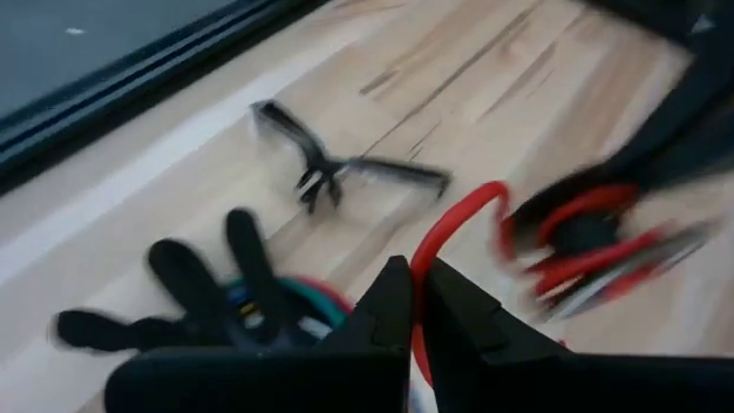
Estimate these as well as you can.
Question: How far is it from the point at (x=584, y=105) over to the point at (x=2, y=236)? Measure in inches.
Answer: 16.7

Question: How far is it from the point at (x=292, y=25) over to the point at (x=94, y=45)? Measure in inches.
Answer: 6.4

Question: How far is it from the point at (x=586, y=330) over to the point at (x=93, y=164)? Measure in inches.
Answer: 13.0

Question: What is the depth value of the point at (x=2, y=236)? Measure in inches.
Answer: 8.8

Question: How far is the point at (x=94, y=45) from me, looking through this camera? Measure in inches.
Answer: 12.3

